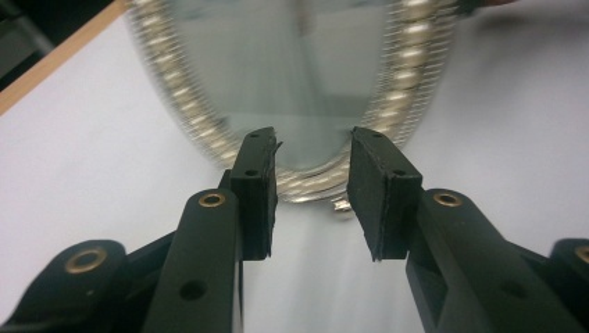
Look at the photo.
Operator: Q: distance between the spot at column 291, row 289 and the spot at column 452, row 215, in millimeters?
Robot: Best guess: 96mm.
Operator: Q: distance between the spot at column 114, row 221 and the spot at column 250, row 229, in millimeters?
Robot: Best guess: 145mm.
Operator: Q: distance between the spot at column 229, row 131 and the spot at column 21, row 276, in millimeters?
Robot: Best guess: 150mm.
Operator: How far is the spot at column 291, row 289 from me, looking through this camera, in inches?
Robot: Approximately 5.7in.
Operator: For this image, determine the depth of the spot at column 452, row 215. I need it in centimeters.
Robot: Roughly 6.9cm.
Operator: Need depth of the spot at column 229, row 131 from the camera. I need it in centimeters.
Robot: Maybe 15.9cm.
